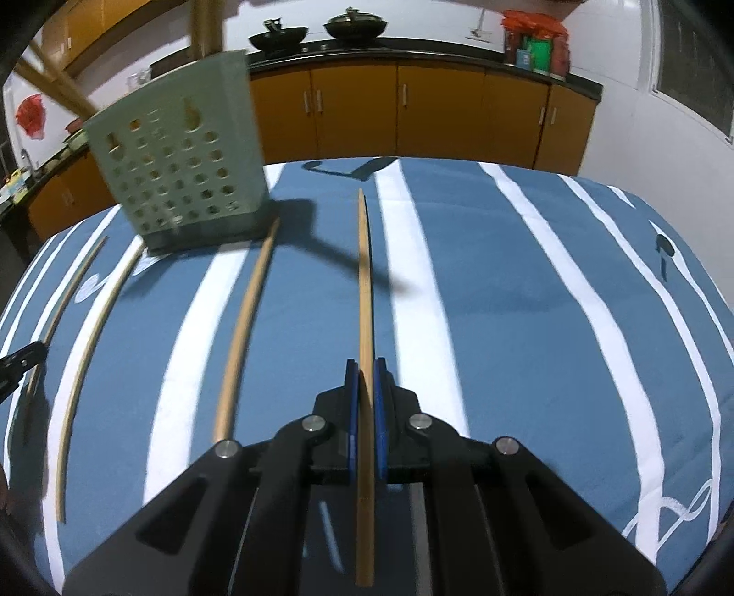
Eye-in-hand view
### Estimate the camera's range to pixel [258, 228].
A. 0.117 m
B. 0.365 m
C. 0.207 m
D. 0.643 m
C

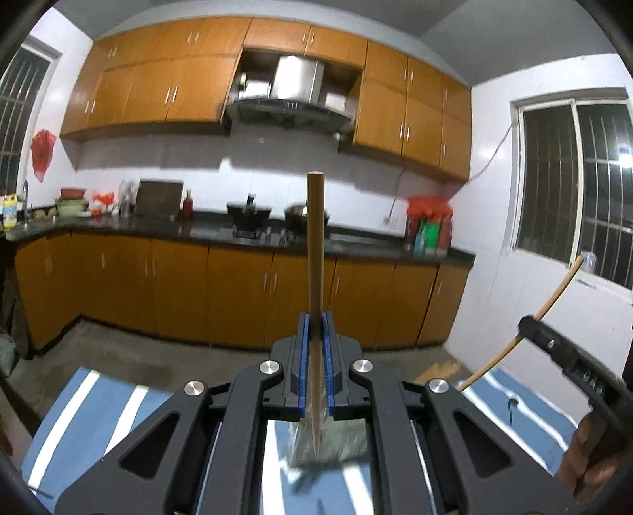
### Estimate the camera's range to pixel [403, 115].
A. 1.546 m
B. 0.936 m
A

